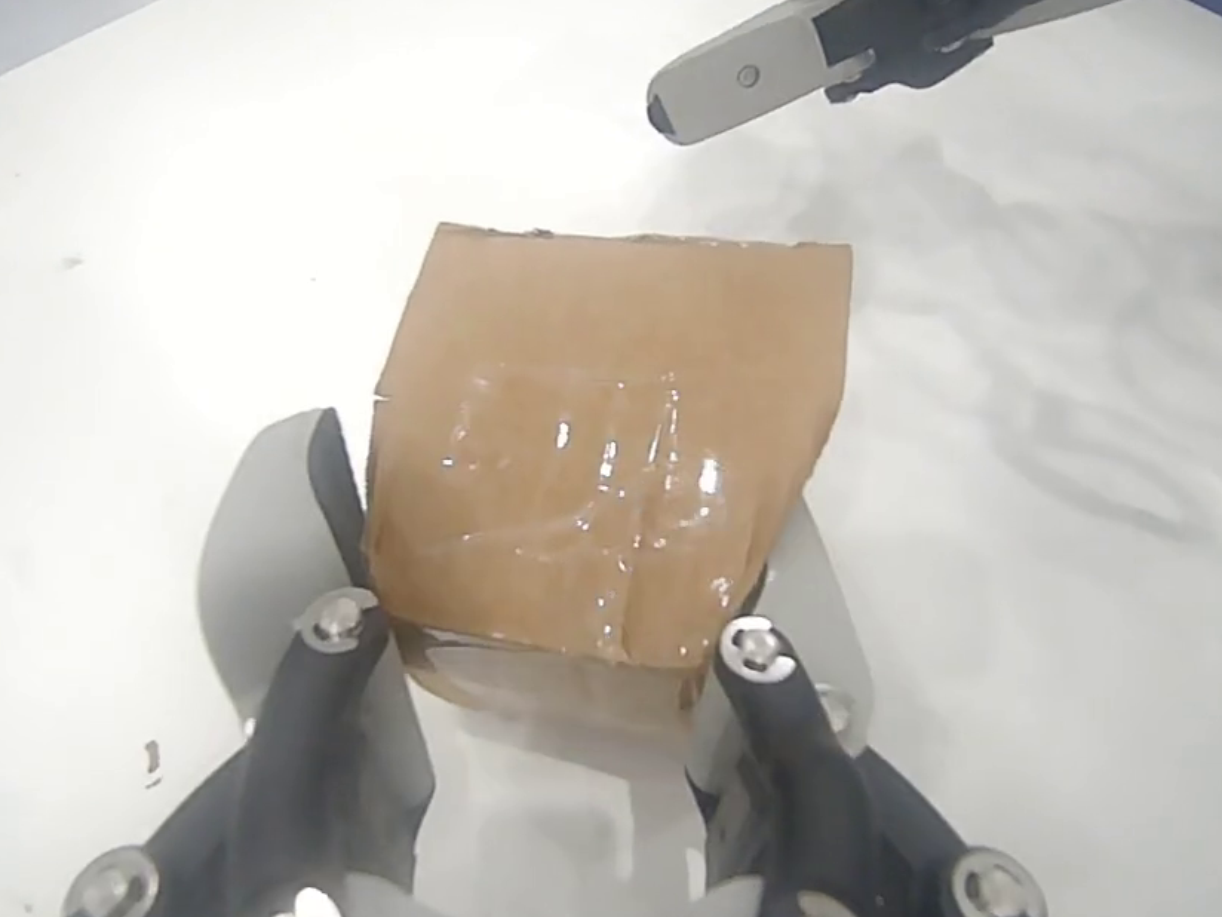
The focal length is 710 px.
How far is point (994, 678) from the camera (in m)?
0.174
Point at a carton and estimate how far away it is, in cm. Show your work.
Position in the image: (607, 416)
Opposite edges: (368, 458), (802, 488)
Size in pixels = sqrt((802 - 368)^2 + (488 - 458)^2) = 435 px
True size: about 6.9 cm
Distance = focal length * true size / size in pixels = 710 * 6.9 / 435 = 11.3 cm
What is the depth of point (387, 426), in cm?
12.0
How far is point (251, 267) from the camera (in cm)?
27.0
